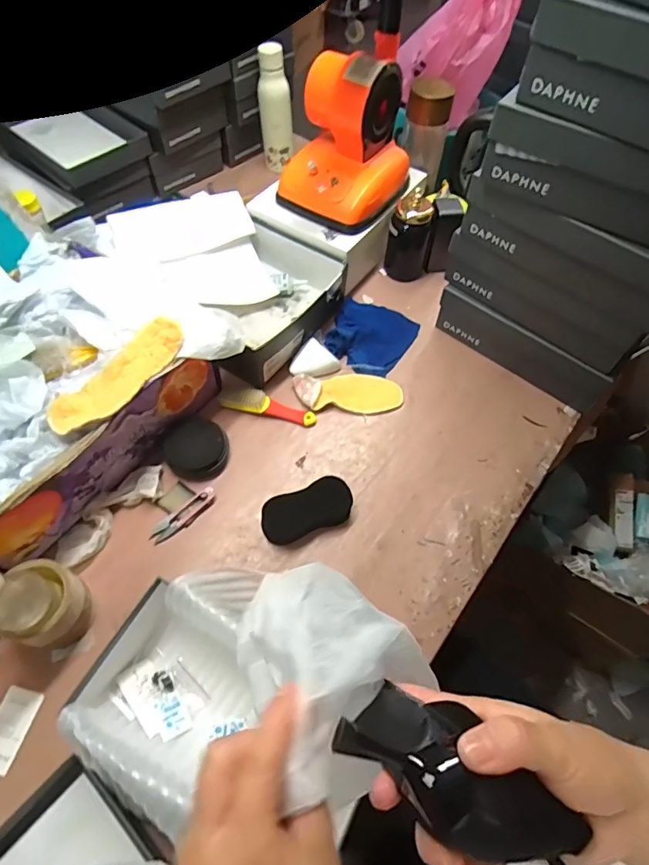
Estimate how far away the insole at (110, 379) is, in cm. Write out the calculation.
Endpoints: (53, 432), (181, 327)
True span ≈ 21.2 cm
Span in the image = √((181 − 53)² + (432 − 327)²) = 166 px
Focal length ≈ 470 px
Depth = focal length × true span / span in the image = 470 × 21.2 / 166 = 60.0 cm
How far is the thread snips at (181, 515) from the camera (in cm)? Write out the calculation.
Endpoints: (152, 541), (214, 493)
True span ≈ 11.1 cm
Span in the image = √((214 − 152)² + (541 − 493)²) = 78 px
Depth = focal length × true span / span in the image = 470 × 11.1 / 78 = 66.9 cm
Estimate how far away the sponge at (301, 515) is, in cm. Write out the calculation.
Endpoints: (261, 528), (351, 493)
True span ≈ 13.7 cm
Span in the image = √((351 − 261)² + (528 − 493)²) = 97 px
Depth = focal length × true span / span in the image = 470 × 13.7 / 97 = 66.4 cm
